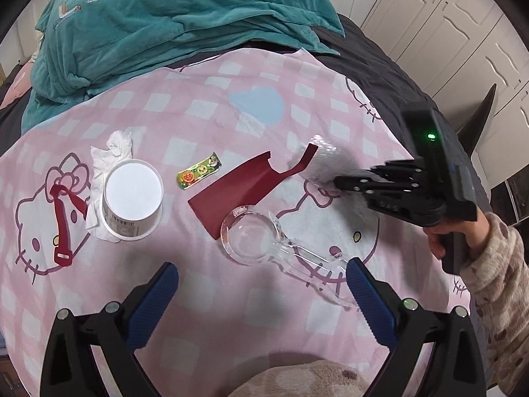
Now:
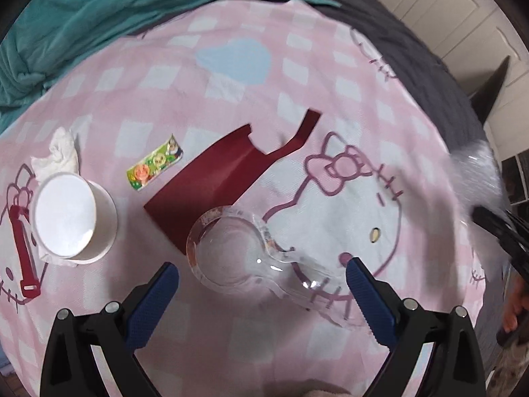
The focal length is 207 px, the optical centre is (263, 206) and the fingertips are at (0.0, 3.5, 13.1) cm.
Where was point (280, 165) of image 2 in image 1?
[287, 183]
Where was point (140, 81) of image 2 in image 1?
[186, 109]
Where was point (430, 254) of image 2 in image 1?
[406, 258]
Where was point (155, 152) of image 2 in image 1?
[199, 164]
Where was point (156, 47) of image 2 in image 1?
[197, 84]
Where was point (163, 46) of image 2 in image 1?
[202, 84]
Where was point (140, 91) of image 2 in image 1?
[186, 117]
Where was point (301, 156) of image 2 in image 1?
[302, 179]
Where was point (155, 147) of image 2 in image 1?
[199, 160]
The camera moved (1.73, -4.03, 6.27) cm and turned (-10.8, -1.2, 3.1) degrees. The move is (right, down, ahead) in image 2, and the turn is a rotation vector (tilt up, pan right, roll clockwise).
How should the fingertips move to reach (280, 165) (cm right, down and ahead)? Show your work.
Match in image 1: (287, 183)
Lens distortion: small
With the camera's turn undone = (287, 183) rotated by (10.8, 1.2, -3.1) degrees = (290, 141)
Shift in y = 141 - 165 = -24 px
Pixels from centre = 141 - 206 = -65 px
Depth = (focal length · move down - pixels from centre · move ahead) / shift = (207 · (-4.03) - (-65) · 6.27) / (-24) = (-834.21 - (-407.55)) / (-24) = -426.66 / (-24) = 17.8 cm
Right of the camera = (x - centre x) · depth / focal length = (280 - 263) · 17.8 / 207 = 1.5 cm
Down from the camera = (y - centre y) · depth / focal length = (165 - 206) · 17.8 / 207 = -3.5 cm
From the fingertips = (right, down, depth) - fingertips = (1.5, -3.5, 17.8) - (0.0, 3.5, 13.1) = (1.5, -7.0, 4.7) cm
Is that point where the fingertips would close? no
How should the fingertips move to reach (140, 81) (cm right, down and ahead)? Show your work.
Match in image 1: (186, 109)
Lens distortion: too large to triangulate
Depth ≈ 15.1 cm
Right of the camera ≈ -12.2 cm
Down from the camera ≈ -12.5 cm
From the fingertips = (right, down, depth) - fingertips = (-12.2, -12.5, 15.1) - (0.0, 3.5, 13.1) = (-12.2, -16.0, 2.0) cm
Is that point where the fingertips would close? no
